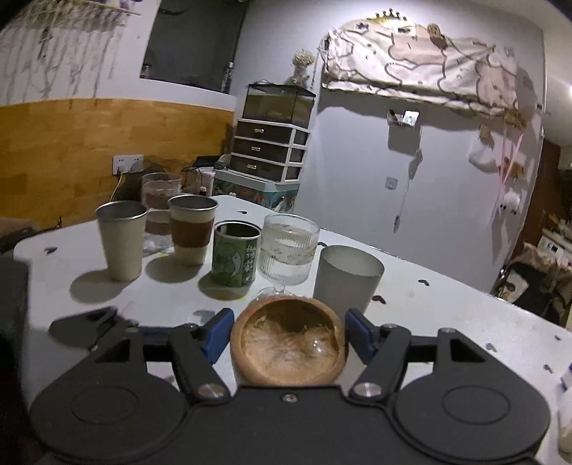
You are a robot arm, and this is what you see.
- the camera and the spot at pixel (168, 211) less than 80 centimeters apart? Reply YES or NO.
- YES
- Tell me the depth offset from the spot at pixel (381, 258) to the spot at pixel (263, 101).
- 57.7 centimeters
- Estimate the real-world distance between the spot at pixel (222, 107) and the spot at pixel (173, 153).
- 43.9 centimeters
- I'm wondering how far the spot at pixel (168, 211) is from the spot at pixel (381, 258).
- 47.2 centimeters
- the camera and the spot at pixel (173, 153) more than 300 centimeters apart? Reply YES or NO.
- NO
